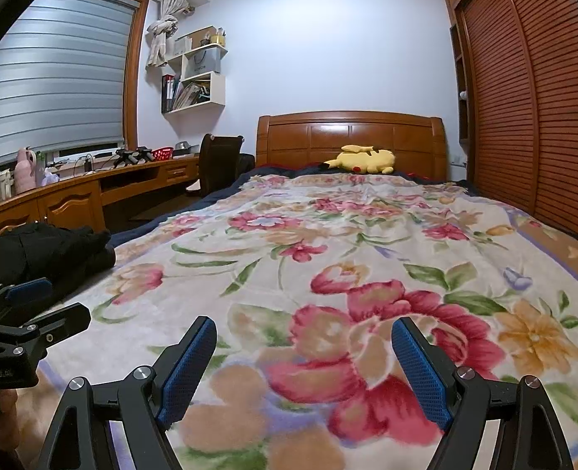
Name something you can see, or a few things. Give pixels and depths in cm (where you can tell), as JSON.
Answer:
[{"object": "wooden desk", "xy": [76, 201]}, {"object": "dark chair", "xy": [218, 163], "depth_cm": 123.1}, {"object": "blanket", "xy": [348, 259], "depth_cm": 36.6}]

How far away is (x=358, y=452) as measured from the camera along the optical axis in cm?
10.5

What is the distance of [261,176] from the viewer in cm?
143.0

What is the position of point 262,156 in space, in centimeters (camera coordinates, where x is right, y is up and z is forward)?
(-16.6, 49.1, 162.1)

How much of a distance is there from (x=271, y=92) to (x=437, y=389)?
1.818 m

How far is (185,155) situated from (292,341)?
6.236 feet

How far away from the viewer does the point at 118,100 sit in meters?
1.297

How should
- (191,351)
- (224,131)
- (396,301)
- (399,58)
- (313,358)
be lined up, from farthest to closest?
(224,131), (399,58), (396,301), (313,358), (191,351)

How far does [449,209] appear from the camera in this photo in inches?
25.83

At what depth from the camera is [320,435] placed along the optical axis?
11.9 centimetres

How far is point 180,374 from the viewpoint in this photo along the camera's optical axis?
0.075 meters

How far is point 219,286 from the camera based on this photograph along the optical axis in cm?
30.7

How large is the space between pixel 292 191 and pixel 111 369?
37.60 inches

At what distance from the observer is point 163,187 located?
140.2 centimetres

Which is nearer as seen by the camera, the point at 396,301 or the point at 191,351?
the point at 191,351

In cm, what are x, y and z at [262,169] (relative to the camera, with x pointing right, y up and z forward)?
(-15.0, 36.6, 146.3)

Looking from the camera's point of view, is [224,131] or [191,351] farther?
[224,131]

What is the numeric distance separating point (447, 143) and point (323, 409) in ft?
5.397
